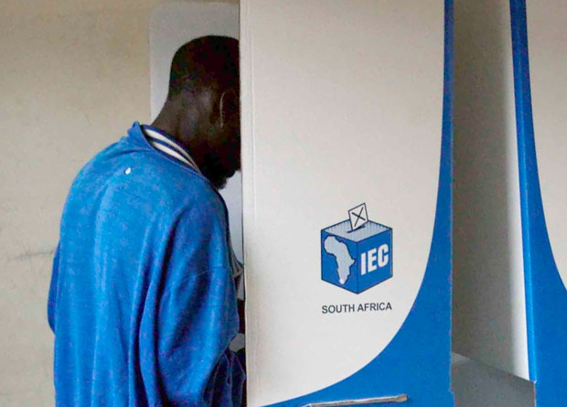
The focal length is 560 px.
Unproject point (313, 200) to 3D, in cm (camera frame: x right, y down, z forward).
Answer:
(5, 0, 89)

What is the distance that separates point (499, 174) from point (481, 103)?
0.15 m

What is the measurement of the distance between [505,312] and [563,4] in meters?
0.58

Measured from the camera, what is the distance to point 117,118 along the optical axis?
144 centimetres

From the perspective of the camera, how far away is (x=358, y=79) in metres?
0.91

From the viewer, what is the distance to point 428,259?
95 centimetres

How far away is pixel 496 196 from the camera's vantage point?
107 centimetres

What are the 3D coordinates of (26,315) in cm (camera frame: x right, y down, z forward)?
(-65, 29, 143)

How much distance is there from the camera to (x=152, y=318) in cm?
81

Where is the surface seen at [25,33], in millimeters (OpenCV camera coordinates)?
(-646, -425, 1400)

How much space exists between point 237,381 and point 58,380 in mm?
346

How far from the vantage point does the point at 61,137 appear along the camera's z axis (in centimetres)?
142

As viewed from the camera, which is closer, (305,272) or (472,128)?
(305,272)

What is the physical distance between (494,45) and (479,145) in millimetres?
194

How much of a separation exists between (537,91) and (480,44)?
167 millimetres

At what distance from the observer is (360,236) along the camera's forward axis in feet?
2.97

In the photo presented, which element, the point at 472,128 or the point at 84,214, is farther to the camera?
the point at 472,128

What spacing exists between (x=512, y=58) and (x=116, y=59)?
0.95 metres

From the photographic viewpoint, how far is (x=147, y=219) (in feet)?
2.73

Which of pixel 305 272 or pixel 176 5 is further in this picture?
pixel 176 5

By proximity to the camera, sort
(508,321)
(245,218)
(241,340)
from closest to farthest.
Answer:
(245,218)
(508,321)
(241,340)

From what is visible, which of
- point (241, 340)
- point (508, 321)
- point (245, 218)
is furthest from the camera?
point (241, 340)

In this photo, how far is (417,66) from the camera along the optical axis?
94 centimetres
